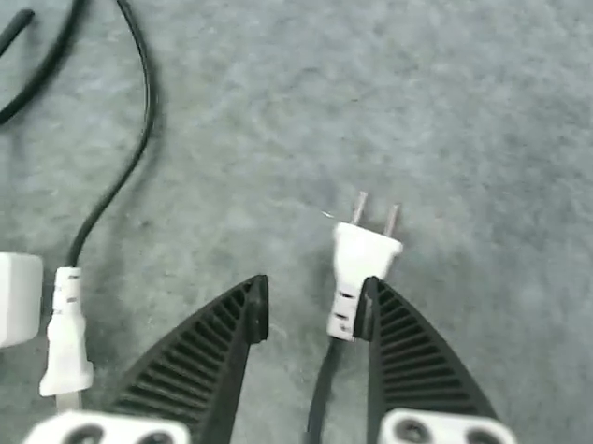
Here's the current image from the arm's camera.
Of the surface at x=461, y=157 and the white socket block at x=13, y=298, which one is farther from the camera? The surface at x=461, y=157.
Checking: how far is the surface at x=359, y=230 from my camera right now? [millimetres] ~161 millimetres.
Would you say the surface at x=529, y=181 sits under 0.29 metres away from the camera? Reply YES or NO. YES.
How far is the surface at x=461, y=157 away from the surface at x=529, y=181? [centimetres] ~3.1 centimetres.
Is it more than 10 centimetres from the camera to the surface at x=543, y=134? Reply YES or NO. YES.
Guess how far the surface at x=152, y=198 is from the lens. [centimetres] ~17.2 centimetres.
